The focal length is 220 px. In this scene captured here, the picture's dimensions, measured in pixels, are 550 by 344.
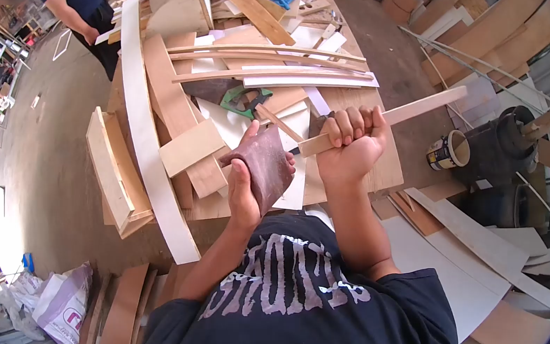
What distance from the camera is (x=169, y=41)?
2.239 ft

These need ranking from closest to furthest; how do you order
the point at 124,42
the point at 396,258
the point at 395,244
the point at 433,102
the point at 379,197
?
1. the point at 433,102
2. the point at 124,42
3. the point at 396,258
4. the point at 395,244
5. the point at 379,197

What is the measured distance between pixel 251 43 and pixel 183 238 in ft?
2.398

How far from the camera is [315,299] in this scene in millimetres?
252

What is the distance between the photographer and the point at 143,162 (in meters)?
0.619

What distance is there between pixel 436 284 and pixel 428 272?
3.0cm

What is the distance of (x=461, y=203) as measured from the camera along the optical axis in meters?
1.314

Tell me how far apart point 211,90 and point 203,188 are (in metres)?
0.332

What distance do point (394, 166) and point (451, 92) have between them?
0.509m

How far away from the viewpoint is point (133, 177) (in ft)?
2.195

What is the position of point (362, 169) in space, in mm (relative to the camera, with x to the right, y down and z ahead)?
(117, -2, 272)

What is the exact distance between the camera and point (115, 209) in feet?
1.928

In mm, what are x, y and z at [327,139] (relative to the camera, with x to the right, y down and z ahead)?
(74, -45, 296)

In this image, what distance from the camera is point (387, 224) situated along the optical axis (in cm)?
124.1

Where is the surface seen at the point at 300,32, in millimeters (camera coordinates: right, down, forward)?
(116, -617, 808)

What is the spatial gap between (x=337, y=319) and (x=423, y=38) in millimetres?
2810

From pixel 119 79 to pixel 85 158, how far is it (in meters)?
1.141

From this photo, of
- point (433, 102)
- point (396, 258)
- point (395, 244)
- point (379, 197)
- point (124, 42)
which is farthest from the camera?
point (379, 197)

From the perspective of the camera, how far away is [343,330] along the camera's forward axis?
0.594ft

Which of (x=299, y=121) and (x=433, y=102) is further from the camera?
(x=299, y=121)

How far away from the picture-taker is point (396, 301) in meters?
0.215

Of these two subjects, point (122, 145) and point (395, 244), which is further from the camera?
point (395, 244)

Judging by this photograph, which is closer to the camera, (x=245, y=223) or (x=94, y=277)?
(x=245, y=223)
